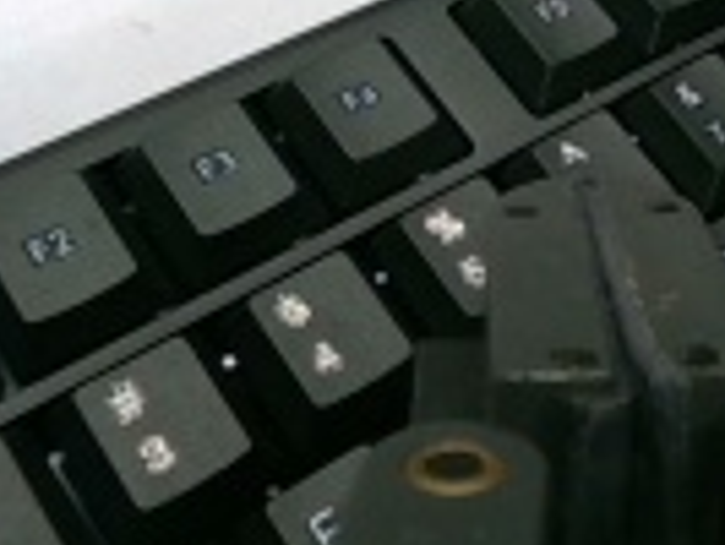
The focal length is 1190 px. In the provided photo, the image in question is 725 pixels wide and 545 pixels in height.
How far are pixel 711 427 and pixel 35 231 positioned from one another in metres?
0.073

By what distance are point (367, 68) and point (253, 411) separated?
42 millimetres

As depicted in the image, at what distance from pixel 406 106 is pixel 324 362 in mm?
32

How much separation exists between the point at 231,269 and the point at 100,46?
0.167 feet

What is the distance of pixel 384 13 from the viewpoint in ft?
0.471

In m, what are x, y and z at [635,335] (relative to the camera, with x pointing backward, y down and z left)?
(-0.082, 0.004, -0.019)

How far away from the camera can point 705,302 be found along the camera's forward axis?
8.5 centimetres

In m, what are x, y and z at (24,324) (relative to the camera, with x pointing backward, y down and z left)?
(-0.117, 0.005, 0.032)

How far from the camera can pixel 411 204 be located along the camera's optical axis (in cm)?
13.1

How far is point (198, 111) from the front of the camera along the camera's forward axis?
133 mm

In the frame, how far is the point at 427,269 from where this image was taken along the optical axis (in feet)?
0.409

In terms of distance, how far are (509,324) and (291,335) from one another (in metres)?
0.039

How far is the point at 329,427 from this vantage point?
0.118 meters

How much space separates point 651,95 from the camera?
0.458 ft

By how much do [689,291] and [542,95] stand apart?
0.192 ft

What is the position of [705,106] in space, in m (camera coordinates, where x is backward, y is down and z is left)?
(-0.139, -0.020, -0.042)

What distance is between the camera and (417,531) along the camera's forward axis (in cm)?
6.6

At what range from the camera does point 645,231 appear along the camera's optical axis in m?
0.096

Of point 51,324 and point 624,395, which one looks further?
point 51,324
